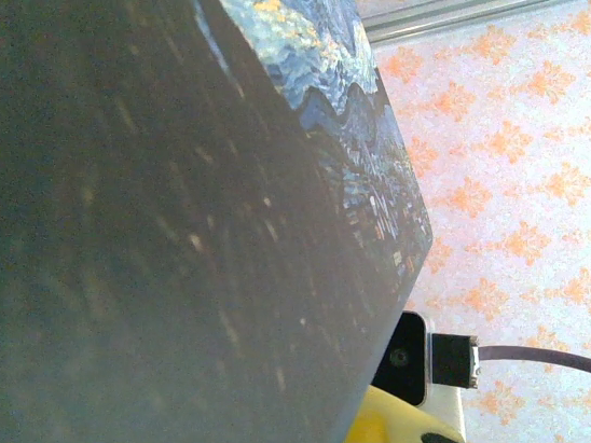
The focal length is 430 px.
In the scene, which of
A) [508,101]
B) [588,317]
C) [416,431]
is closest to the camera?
[416,431]

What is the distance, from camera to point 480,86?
624mm

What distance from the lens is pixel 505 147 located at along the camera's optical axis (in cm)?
61.1

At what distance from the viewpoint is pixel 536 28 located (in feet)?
2.009

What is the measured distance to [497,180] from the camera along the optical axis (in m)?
0.610

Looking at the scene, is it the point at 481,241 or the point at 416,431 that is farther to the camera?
the point at 481,241

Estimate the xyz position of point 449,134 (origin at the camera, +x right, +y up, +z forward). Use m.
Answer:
(0.222, 0.127, 0.629)

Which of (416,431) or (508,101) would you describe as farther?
(508,101)

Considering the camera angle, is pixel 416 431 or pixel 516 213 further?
pixel 516 213

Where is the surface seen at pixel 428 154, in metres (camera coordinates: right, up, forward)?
(0.194, 0.098, 0.634)

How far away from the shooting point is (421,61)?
25.42 inches

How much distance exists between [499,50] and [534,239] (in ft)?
0.896

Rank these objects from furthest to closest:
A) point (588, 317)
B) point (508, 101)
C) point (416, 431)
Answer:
point (508, 101), point (588, 317), point (416, 431)

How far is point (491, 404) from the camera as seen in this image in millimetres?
590

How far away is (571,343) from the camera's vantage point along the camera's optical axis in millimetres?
575

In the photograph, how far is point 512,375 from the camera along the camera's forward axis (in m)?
0.588

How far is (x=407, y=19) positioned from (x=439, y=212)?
0.932 ft

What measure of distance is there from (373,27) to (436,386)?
575 mm

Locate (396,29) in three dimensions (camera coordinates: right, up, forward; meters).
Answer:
(0.147, 0.281, 0.632)

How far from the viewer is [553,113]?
60.0 centimetres

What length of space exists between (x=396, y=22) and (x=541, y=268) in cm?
40.4

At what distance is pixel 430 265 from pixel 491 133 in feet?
0.677

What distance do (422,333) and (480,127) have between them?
506 mm
